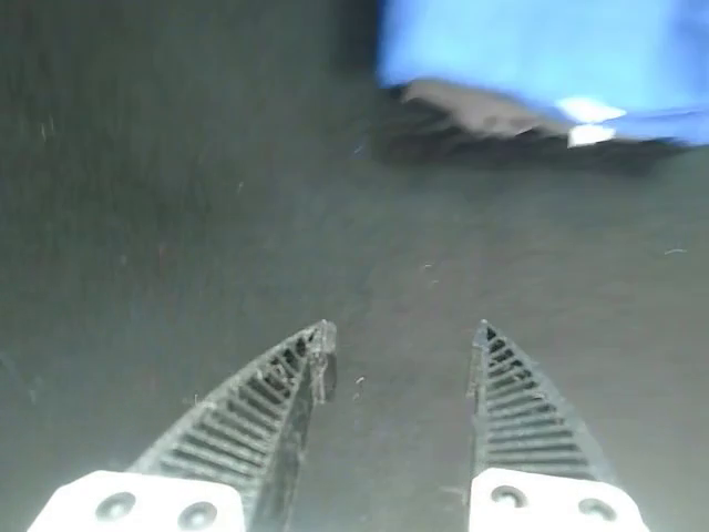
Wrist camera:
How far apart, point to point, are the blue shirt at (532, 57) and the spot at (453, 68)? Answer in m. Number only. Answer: 0.039
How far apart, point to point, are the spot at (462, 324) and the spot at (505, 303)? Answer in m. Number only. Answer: 0.025
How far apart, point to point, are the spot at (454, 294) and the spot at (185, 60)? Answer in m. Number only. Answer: 0.184
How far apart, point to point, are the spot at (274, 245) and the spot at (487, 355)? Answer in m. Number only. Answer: 0.159
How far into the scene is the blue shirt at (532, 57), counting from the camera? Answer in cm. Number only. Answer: 24.1
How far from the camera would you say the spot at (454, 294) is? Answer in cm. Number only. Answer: 25.7
